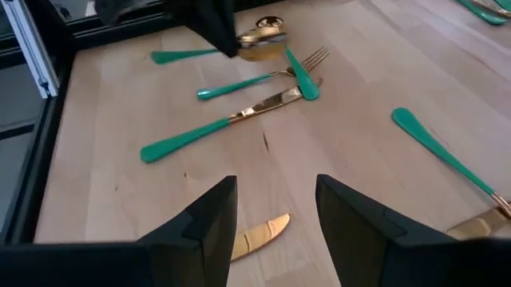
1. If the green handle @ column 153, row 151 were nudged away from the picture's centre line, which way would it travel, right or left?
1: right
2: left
2
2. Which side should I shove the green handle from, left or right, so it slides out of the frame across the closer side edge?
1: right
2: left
1
